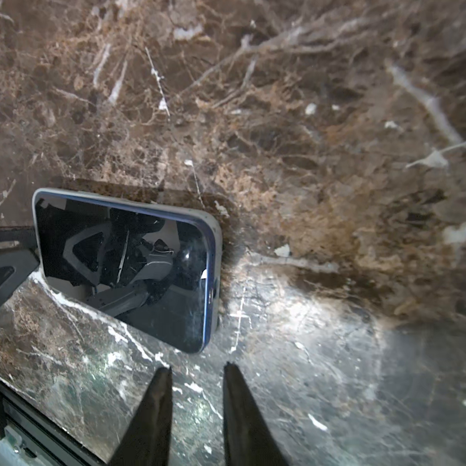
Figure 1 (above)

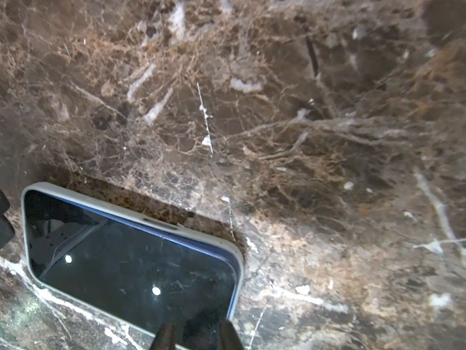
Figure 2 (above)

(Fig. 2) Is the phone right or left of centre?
Left.

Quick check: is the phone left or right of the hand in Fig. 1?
Left.

